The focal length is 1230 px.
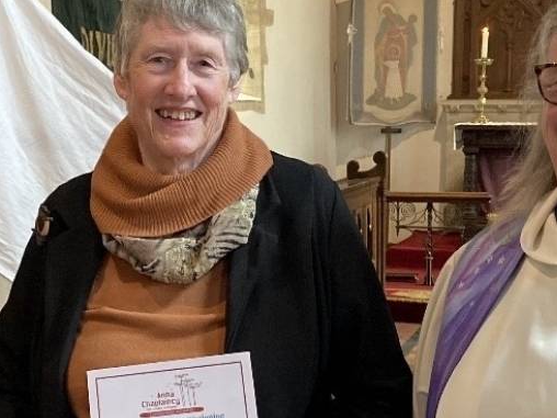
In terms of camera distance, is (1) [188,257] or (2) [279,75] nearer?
(1) [188,257]

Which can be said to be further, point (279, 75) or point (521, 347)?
point (279, 75)

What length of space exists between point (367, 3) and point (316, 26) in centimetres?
59

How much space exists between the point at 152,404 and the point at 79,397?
13 centimetres

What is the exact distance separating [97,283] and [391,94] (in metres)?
9.60

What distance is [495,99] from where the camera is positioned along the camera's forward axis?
11118mm

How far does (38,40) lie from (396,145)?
27.7ft

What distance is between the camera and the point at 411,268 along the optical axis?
919 cm

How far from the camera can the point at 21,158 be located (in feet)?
10.4

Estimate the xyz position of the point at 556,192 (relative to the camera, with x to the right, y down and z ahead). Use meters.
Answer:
(0.38, -0.02, 1.72)

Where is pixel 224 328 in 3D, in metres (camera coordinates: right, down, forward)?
(-0.08, 0.17, 1.69)

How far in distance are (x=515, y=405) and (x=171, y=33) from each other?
666mm

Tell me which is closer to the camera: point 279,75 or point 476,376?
point 476,376

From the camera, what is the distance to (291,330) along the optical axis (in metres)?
1.70

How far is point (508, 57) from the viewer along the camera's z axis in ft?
36.8

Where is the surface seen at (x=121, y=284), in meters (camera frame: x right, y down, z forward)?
(-0.22, 0.11, 1.73)

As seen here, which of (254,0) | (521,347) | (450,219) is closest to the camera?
(521,347)

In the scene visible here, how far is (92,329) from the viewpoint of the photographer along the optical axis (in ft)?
5.62

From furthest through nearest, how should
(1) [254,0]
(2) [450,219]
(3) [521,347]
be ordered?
(2) [450,219] → (1) [254,0] → (3) [521,347]

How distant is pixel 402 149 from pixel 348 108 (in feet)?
2.11

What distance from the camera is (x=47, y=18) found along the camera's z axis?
3249mm

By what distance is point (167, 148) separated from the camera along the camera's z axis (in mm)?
1684

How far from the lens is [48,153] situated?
10.6ft
